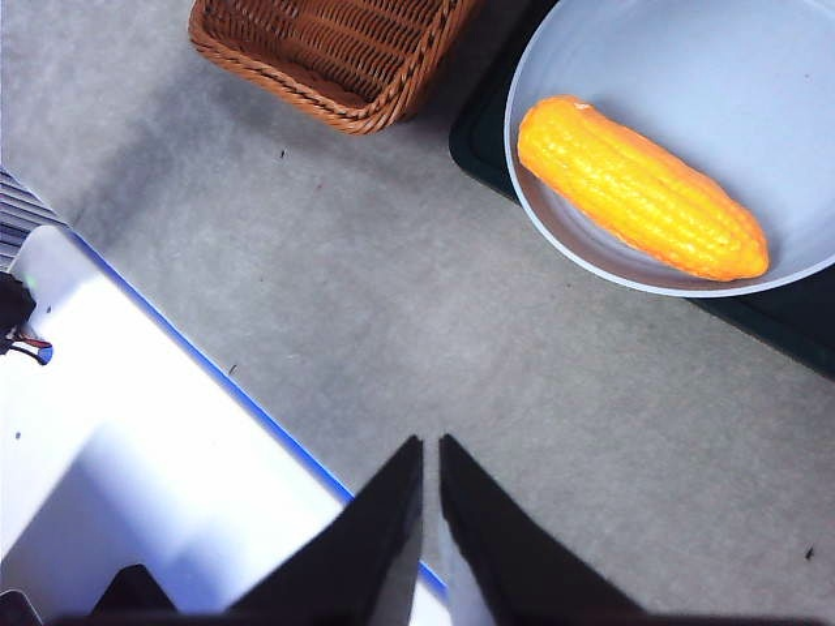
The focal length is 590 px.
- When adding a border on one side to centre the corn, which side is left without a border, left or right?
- left
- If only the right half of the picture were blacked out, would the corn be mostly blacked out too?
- yes
